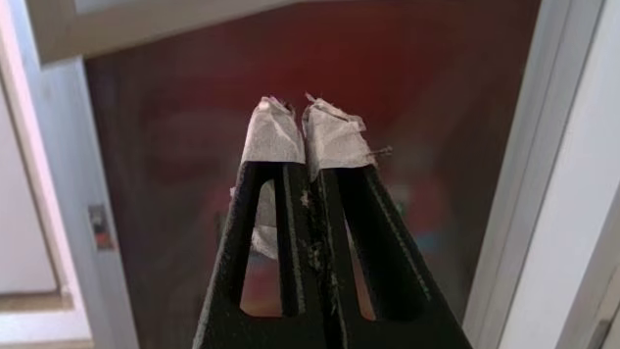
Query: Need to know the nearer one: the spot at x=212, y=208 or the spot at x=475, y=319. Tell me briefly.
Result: the spot at x=212, y=208
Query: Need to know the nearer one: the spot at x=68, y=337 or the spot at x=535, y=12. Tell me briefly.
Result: the spot at x=535, y=12
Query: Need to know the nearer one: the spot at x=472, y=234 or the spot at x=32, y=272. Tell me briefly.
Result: the spot at x=472, y=234
